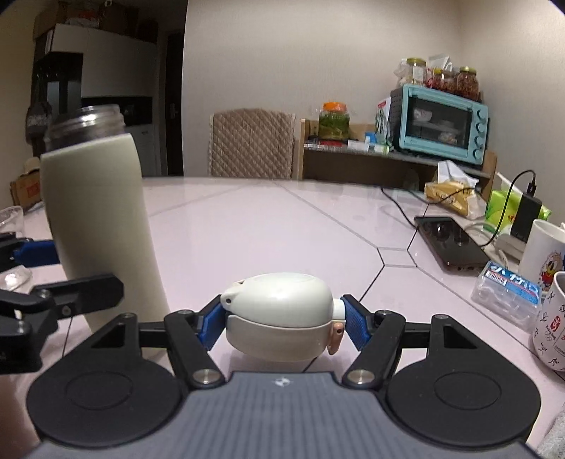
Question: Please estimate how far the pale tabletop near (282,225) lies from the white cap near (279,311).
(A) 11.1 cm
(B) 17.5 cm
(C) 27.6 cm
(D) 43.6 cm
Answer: C

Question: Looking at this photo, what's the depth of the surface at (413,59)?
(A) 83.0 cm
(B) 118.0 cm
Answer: A

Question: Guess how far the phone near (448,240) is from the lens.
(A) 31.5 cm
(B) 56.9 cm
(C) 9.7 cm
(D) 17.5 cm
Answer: A

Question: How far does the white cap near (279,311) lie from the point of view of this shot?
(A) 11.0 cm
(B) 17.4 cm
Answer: A

